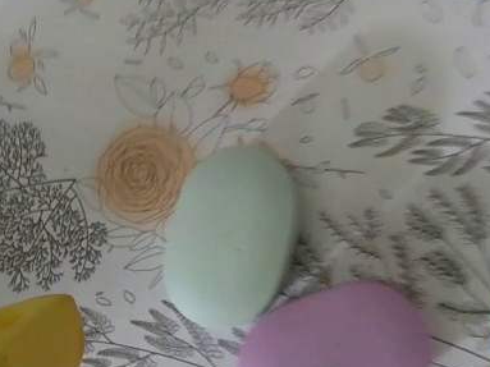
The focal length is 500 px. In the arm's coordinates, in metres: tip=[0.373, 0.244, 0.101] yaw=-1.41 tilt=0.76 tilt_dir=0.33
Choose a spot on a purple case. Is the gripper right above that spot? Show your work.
Purple case: pixel (336, 359)
Going straight down, the gripper lands at: (319, 305)
Error right in the picture ≈ 0.005 m
Error up in the picture ≈ -0.015 m
Picture right, in the arm's axes = (cos(yaw), sin(yaw)) = (cos(-1.41), sin(-1.41)) = (0.160, -0.987)
Picture up, in the arm's axes = (-sin(yaw), cos(yaw)) = (0.987, 0.160)
Move = error right × picture right + error up × picture up = 0.005 × (0.160, -0.987) + (-0.015) × (0.987, 0.160) = (-0.014, -0.007) m
Target = tip + move = (0.373, 0.244) + (-0.014, -0.007) = (0.359, 0.237) m
Length of the move = √((-0.014)² + (-0.007)²) = 0.016 m
Lined up (within 0.02 m)? 0.016 < 0.02, so yes
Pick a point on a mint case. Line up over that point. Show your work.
Mint case: pixel (230, 233)
Going straight down, the gripper lands at: (319, 305)
Error right in the picture ≈ -0.028 m
Error up in the picture ≈ 0.023 m
Picture right, in the arm's axes = (cos(yaw), sin(yaw)) = (cos(-1.41), sin(-1.41)) = (0.160, -0.987)
Picture up, in the arm's axes = (-sin(yaw), cos(yaw)) = (0.987, 0.160)
Move = error right × picture right + error up × picture up = -0.028 × (0.160, -0.987) + 0.023 × (0.987, 0.160) = (0.018, 0.031) m
Target = tip + move = (0.373, 0.244) + (0.018, 0.031) = (0.391, 0.275) m
Length of the move = √(0.018² + 0.031²) = 0.036 m
Lined up before the move (within 0.02 m)? 0.036 ≥ 0.02, so no
